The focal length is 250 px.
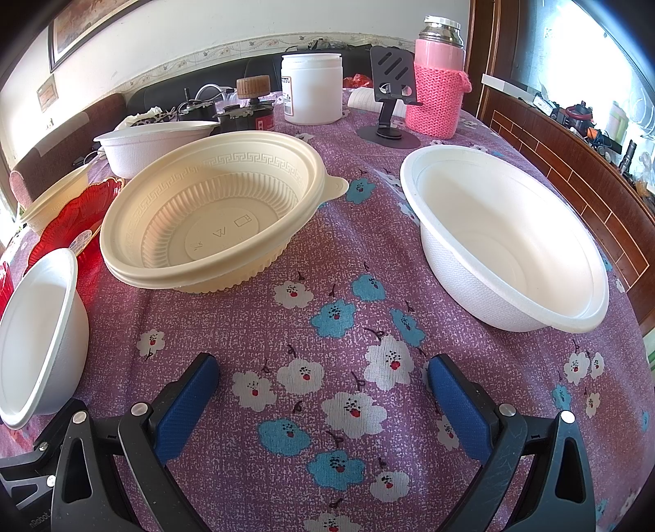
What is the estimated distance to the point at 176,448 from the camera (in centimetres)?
6.1

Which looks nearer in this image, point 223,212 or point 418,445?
point 418,445

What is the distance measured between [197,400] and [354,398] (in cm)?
6.7

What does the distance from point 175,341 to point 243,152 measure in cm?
14.6

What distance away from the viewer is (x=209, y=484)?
75 mm

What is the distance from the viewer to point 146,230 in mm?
147

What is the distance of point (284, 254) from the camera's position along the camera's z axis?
153 millimetres

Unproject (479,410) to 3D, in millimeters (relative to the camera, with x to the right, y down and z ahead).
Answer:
(51, 42, 64)

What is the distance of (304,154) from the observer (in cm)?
14.6

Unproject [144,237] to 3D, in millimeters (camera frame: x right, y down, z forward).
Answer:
(-128, -32, 145)

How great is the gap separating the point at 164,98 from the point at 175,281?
63.97 inches

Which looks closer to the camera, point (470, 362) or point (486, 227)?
point (470, 362)

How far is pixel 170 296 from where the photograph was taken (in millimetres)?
135

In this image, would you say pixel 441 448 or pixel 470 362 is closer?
pixel 441 448

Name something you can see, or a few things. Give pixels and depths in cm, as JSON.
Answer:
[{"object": "black phone stand", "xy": [389, 94], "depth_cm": 22.9}, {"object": "cream bowl", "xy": [213, 213], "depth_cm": 17.9}, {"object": "pink knitted sleeve", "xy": [438, 82], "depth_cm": 21.4}, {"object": "white jar", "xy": [312, 88], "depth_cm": 25.3}, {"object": "white bowl", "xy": [508, 237], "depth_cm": 15.7}]

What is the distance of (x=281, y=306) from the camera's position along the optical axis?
131 millimetres

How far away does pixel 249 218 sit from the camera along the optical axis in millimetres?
174

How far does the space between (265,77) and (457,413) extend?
11.53 inches
